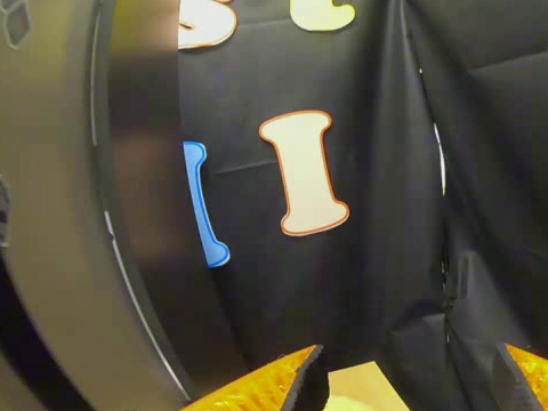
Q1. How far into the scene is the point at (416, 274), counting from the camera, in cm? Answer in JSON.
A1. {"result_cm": 85.2}

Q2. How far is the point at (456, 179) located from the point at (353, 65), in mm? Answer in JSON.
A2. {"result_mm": 419}

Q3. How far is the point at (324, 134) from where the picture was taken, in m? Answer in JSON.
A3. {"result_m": 0.853}

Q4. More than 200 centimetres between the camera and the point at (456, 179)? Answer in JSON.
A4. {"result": false}

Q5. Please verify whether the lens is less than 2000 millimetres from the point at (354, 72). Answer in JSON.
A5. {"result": true}

